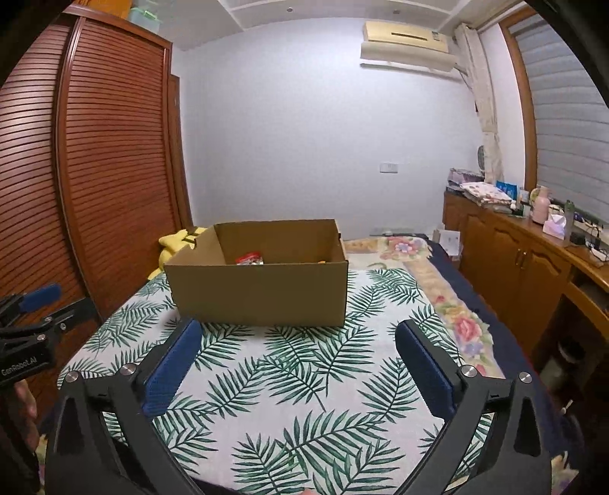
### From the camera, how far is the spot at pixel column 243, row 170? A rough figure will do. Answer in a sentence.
The spot at pixel column 243, row 170 sits about 2.1 metres away.

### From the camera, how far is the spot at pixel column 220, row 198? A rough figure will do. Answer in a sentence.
The spot at pixel column 220, row 198 sits about 2.2 metres away.

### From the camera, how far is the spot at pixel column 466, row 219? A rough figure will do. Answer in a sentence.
The spot at pixel column 466, row 219 sits about 1.6 metres away.

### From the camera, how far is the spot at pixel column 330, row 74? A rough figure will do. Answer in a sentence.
The spot at pixel column 330, row 74 sits about 1.6 metres away.

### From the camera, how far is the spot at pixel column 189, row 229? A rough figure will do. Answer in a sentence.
The spot at pixel column 189, row 229 sits about 1.2 metres away.

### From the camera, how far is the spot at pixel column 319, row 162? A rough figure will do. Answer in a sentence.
The spot at pixel column 319, row 162 sits about 2.0 metres away.

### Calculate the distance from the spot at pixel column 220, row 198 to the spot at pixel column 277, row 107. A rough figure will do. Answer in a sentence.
They're about 1.0 metres apart.

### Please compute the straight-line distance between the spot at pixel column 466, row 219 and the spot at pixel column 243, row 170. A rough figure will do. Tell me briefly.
Roughly 2.0 metres.

